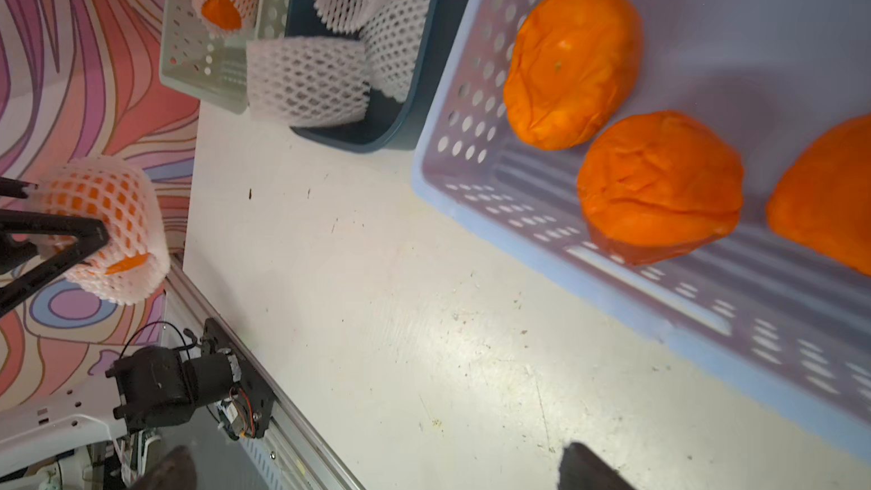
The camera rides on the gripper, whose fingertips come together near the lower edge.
The hand-frame displacement from the fingertips to the orange @ x=577, y=53 is 3.8 inches to the right, 3.4 inches up and 6.0 inches forward.
